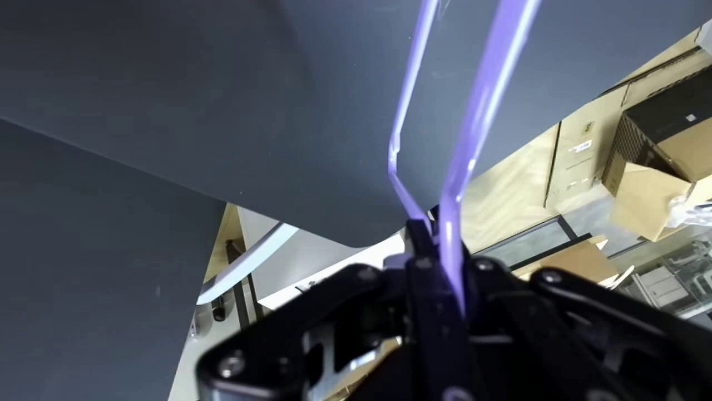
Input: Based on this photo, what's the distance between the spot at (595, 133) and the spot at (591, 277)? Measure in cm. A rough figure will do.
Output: Close to 114 centimetres.
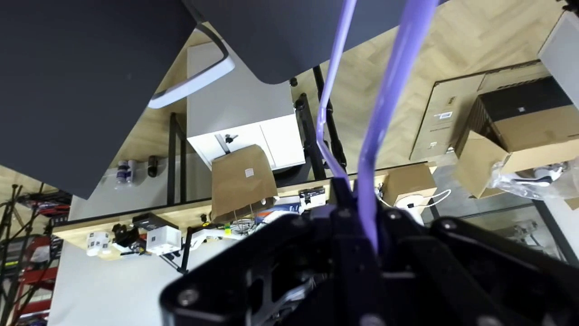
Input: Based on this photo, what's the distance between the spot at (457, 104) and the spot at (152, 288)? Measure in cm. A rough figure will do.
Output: Close to 240 centimetres.
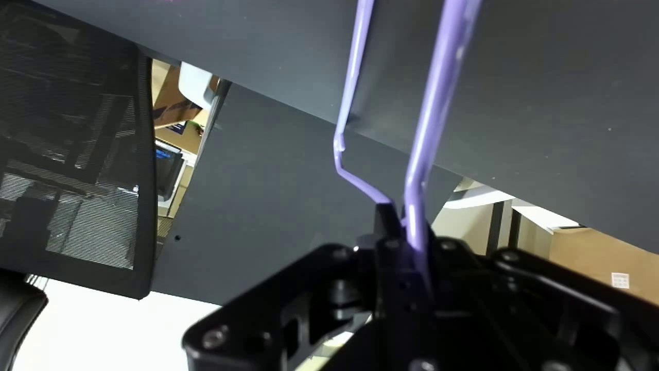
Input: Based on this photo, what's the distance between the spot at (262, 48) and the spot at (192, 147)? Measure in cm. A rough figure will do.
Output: Close to 200 centimetres.
